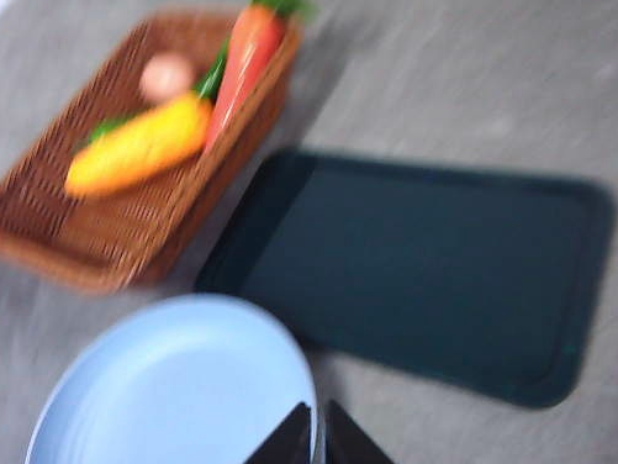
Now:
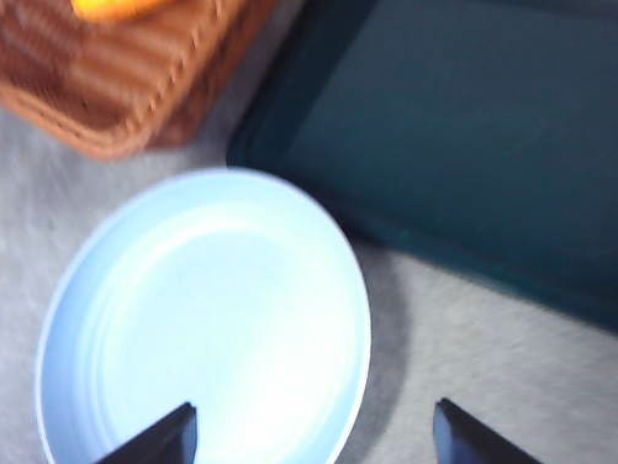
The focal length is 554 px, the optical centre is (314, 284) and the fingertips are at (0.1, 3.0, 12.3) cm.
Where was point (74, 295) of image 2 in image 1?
[61, 405]
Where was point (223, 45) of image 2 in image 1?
[191, 210]
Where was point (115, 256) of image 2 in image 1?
[96, 373]
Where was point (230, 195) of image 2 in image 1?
[198, 318]
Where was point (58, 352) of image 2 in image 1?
[44, 454]
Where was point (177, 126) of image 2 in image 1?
[153, 269]
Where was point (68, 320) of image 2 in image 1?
[54, 426]
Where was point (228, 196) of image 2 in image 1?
[197, 319]
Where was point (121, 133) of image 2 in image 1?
[107, 276]
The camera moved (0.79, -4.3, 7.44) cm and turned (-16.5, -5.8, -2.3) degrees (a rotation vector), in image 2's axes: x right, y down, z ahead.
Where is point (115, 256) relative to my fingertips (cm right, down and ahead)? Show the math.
Same point in image 1: (96, 373)
Lens distortion: small
With the camera's turn undone = (96, 373) rotated by (16.5, 5.8, 2.3) degrees = (159, 204)
Parallax in y = 204 - 256 = -52 px
Pixels from centre = 204 - 284 = -80 px
Depth = (focal length * move down - pixels from centre * move ahead) / parallax = (554 * (-4.3) - (-80) * 7.44) / (-52) = (-2382.2 - (-595.2)) / (-52) = -1787 / (-52) = 34.4 cm
Right of the camera = (x - centre x) * depth / focal length = (115 - 314) * 34.4 / 554 = -12.4 cm
Down from the camera = (y - centre y) * depth / focal length = (256 - 284) * 34.4 / 554 = -1.7 cm
Offset = (right, down, depth) - fingertips = (-12.4, -1.7, 34.4) - (0.1, 3.0, 12.3) = (-12.5, -4.7, 22.1) cm
Would closing now pinch that exact spot? no
